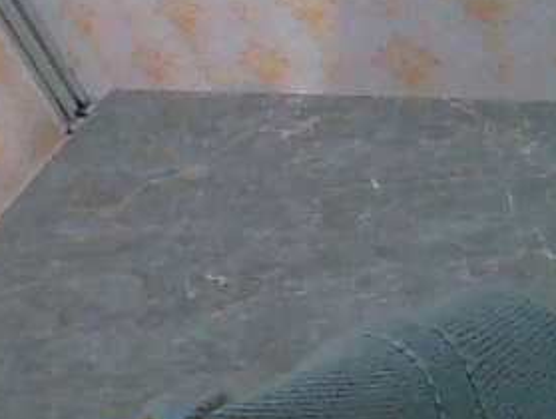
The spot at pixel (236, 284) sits 0.580 m from the camera.
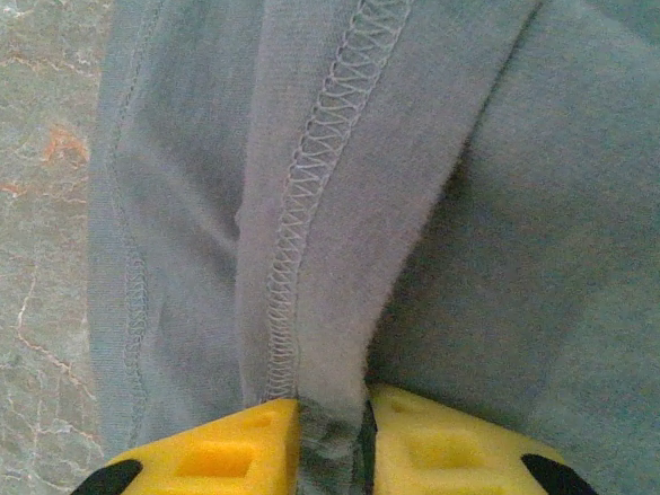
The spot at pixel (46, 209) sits 0.136 m from the camera.
